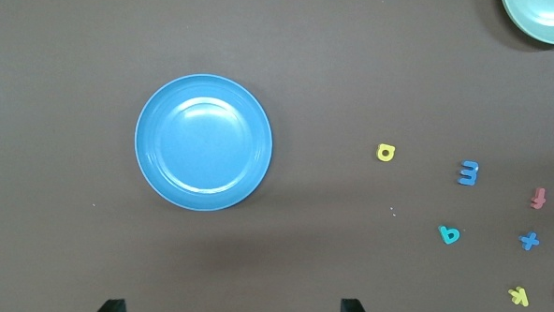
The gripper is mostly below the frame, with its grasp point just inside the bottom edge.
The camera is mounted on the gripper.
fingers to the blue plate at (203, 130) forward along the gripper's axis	38.0 cm
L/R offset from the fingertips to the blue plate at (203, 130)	Left 7.0 cm
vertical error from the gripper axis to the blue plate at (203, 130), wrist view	Up 8.7 cm
